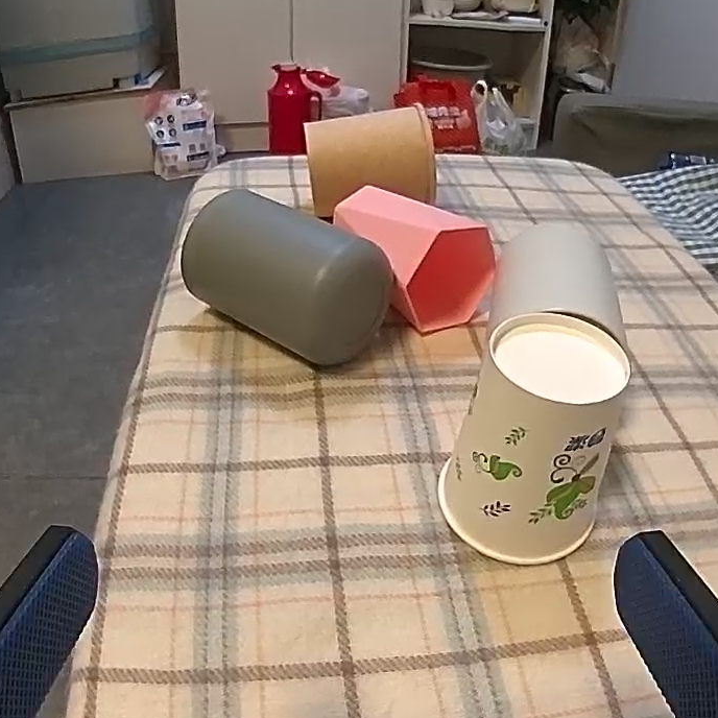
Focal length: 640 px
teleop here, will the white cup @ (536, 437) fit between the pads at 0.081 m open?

Yes.

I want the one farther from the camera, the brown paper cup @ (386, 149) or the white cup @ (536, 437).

The brown paper cup.

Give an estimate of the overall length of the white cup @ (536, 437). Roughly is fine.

10 cm.

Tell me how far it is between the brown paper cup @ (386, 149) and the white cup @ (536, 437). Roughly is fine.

28 cm.

